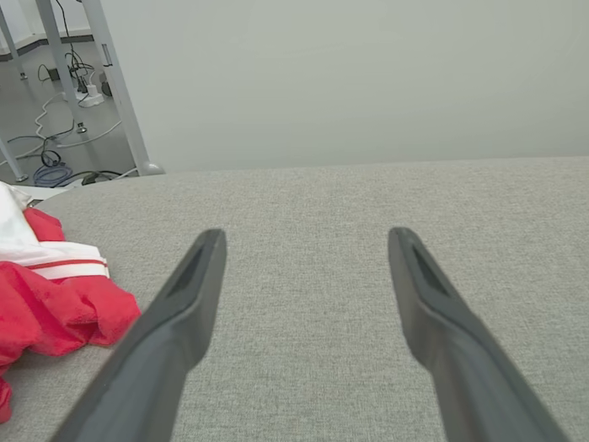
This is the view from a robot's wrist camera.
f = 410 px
what is distance of the spot at pixel [317, 440] to the camera
(Unit: inches) Roughly is fine.
Answer: about 9 inches
Tell me which of the spot at pixel [73, 23] and the spot at pixel [586, 69] is more distant from the lens.
Answer: the spot at pixel [73, 23]
Which is nearest the camera out of the spot at pixel [269, 11] and the spot at pixel [232, 272]?
Answer: the spot at pixel [232, 272]
Where along the depth axis is the spot at pixel [27, 427], counting from the camera in inches? Roughly is fine.
Answer: about 9 inches
Could you work out the distance between the spot at pixel [73, 23] and the spot at pixel [317, 440] in inches? Roughly is fine.
Answer: about 113 inches
Could you work out the distance between the spot at pixel [27, 427] and the spot at pixel [211, 24] in inches? Roughly is fine.
Answer: about 22 inches
What's the distance from my viewpoint to the spot at pixel [211, 24] in inches? Roughly is fine.
Answer: about 23 inches
